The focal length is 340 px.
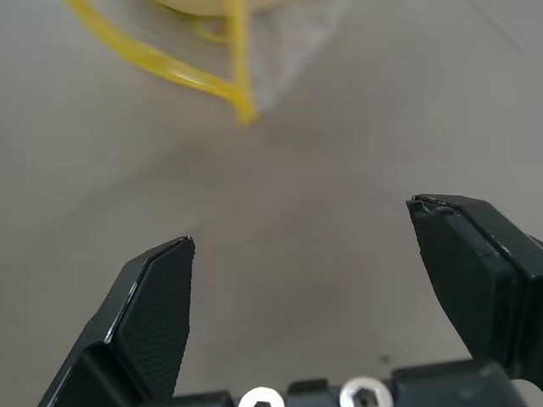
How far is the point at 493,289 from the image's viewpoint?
62mm

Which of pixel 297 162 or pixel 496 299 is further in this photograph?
pixel 297 162

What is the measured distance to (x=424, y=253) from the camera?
0.285 feet

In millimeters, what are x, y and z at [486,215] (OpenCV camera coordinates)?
(47, 3, 73)

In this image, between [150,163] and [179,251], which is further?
[150,163]

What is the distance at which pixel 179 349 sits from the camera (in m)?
0.080

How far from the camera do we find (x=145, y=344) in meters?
0.068

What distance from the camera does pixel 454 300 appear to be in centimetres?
7.5

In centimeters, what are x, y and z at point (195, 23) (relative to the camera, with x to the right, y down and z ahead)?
(-3.5, -8.3, 15.3)

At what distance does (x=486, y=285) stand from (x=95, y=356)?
0.074 metres

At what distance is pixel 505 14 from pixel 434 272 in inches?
8.02

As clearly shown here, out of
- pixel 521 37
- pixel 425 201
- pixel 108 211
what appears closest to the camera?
pixel 425 201

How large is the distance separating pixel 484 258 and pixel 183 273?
0.072m

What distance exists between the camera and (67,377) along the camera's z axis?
57 millimetres

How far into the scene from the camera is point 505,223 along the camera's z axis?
7.0cm

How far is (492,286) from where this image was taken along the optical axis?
62 mm

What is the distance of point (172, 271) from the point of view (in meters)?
0.087

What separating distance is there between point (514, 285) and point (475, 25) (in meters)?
0.193

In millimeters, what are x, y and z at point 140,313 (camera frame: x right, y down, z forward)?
(-27, 23, 69)

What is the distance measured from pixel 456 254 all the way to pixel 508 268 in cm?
1.1

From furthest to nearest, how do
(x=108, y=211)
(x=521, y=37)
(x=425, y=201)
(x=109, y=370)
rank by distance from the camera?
(x=521, y=37) > (x=108, y=211) > (x=425, y=201) > (x=109, y=370)
